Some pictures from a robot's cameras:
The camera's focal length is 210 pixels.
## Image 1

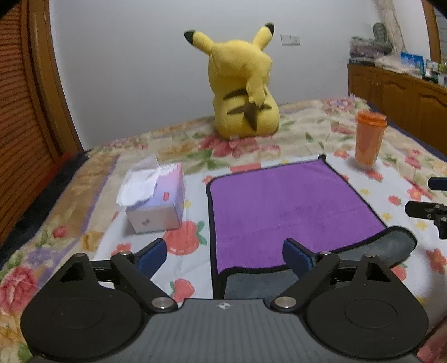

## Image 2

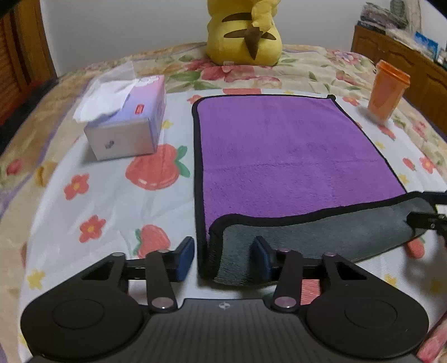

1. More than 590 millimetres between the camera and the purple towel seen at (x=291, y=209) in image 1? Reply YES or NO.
NO
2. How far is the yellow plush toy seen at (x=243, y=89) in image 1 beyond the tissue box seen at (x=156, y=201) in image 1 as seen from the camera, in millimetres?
Around 288 millimetres
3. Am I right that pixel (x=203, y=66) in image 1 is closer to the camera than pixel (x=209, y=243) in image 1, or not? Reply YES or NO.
NO
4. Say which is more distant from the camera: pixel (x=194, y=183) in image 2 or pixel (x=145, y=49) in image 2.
Pixel (x=145, y=49) in image 2
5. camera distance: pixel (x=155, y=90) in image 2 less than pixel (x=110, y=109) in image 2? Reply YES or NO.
NO
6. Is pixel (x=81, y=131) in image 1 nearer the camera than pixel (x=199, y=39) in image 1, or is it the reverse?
Pixel (x=199, y=39) in image 1
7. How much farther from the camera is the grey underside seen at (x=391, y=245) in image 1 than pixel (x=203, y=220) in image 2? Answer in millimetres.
32 millimetres
